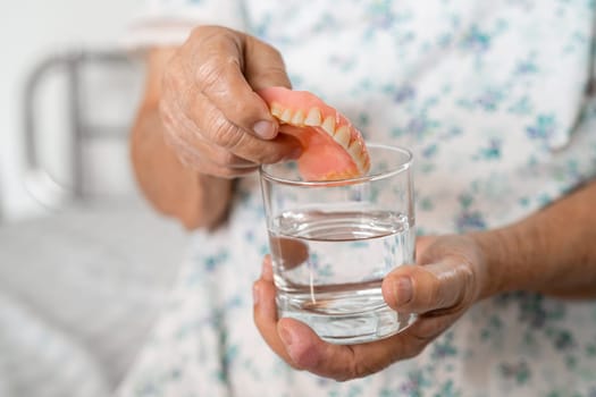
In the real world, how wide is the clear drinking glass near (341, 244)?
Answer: I'd put it at 7.1 centimetres.
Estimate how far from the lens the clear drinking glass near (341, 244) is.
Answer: I'd say 55.0 centimetres.
